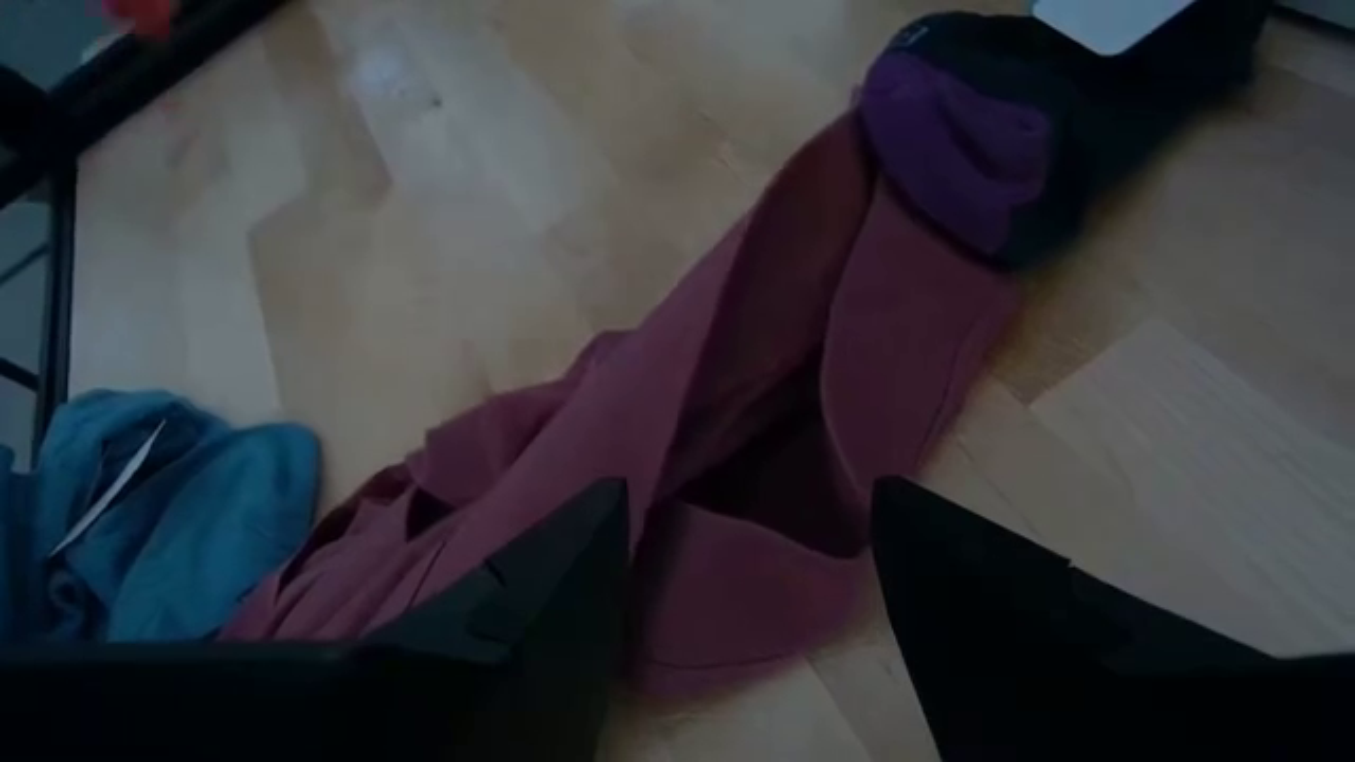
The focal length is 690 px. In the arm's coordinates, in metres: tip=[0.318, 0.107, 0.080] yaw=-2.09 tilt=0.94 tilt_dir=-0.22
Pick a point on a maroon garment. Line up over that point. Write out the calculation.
Maroon garment: pixel (778, 390)
Going straight down, the gripper lands at: (831, 594)
Error right in the picture ≈ -0.006 m
Error up in the picture ≈ 0.048 m
Picture right, in the arm's axes = (cos(yaw), sin(yaw)) = (cos(-2.09), sin(-2.09)) = (-0.496, -0.868)
Picture up, in the arm's axes = (-sin(yaw), cos(yaw)) = (0.868, -0.496)
Move = error right × picture right + error up × picture up = -0.006 × (-0.496, -0.868) + 0.048 × (0.868, -0.496) = (0.045, -0.019) m
Target = tip + move = (0.318, 0.107) + (0.045, -0.019) = (0.363, 0.088) m
Length of the move = √(0.045² + (-0.019)²) = 0.049 m
Lined up already (within 0.02 m)? 0.049 ≥ 0.02, so no
